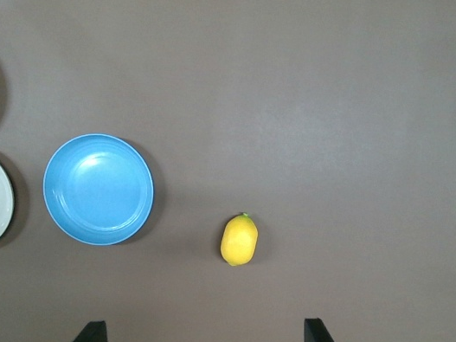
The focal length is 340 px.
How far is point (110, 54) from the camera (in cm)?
58.8
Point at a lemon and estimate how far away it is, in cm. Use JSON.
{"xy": [239, 241], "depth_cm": 55.4}
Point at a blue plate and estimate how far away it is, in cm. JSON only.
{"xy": [99, 185], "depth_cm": 61.4}
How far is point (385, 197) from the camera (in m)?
0.598
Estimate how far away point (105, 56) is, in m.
0.589
